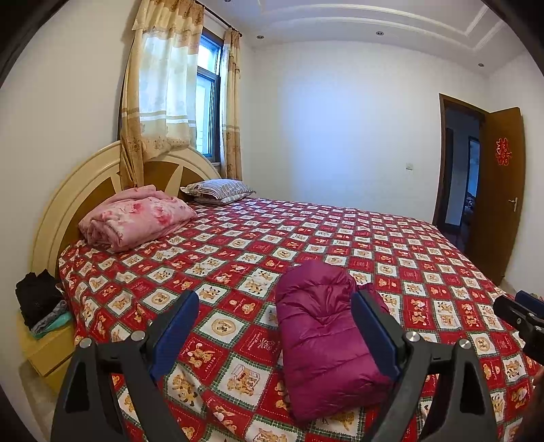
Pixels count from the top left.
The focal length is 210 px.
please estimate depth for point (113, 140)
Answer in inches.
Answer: roughly 36.7 inches
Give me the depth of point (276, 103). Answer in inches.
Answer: roughly 89.5 inches
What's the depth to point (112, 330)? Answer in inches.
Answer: roughly 13.1 inches
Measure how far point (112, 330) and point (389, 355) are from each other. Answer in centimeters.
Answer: roughly 52.3 centimeters
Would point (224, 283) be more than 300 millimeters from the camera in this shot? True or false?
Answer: true
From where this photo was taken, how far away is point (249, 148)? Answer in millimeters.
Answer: roughly 2545 millimeters
